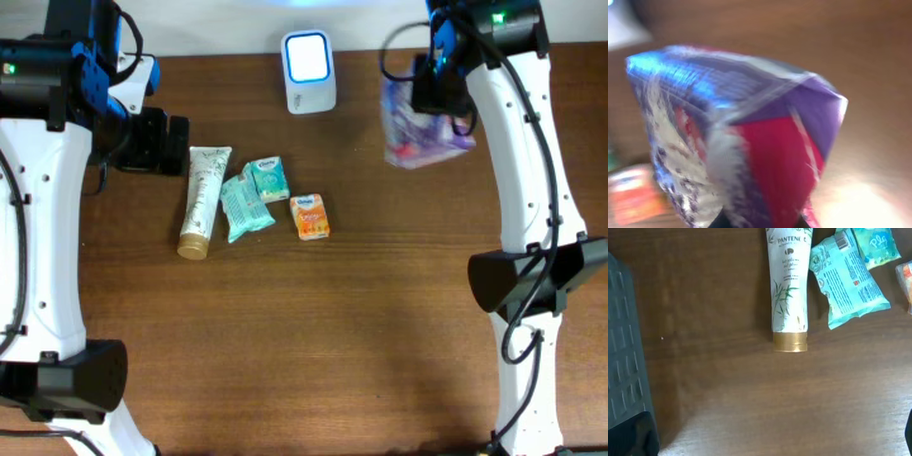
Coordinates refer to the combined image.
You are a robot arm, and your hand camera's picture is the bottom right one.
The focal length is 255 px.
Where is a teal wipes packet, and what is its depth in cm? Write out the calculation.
Pixel: (848, 283)
Edges: (830, 237), (859, 316)
Apparent size = √((859 - 830)² + (316 - 237)²) = 84 px
Actual size ≈ 11.1 cm
Depth = focal length · actual size / apparent size = 255 · 11.1 / 84 = 33.7 cm
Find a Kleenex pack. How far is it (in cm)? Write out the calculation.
Pixel: (876, 234)
Edges: (857, 242), (891, 231)
Apparent size = √((891 - 857)² + (242 - 231)²) = 36 px
Actual size ≈ 4.6 cm
Depth = focal length · actual size / apparent size = 255 · 4.6 / 36 = 32.6 cm
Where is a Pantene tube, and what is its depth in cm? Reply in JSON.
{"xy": [788, 272], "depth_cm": 32.1}
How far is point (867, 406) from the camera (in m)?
0.395
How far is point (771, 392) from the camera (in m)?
0.391
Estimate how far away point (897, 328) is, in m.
0.376
